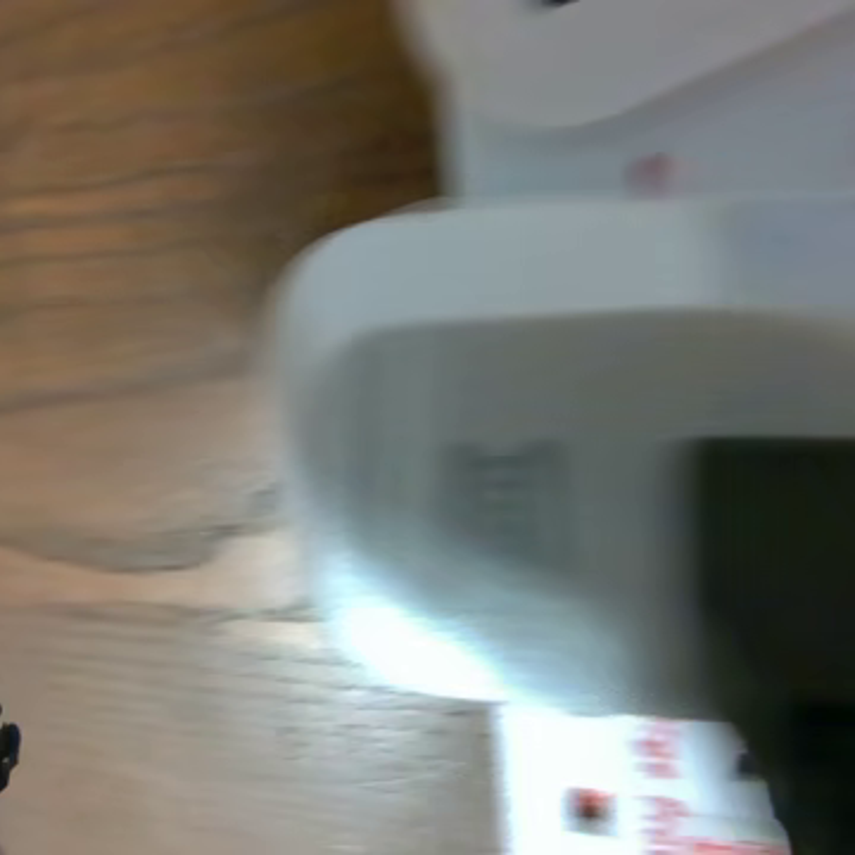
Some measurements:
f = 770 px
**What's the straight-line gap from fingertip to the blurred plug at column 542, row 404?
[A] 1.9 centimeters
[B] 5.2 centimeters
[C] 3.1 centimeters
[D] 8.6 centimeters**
B

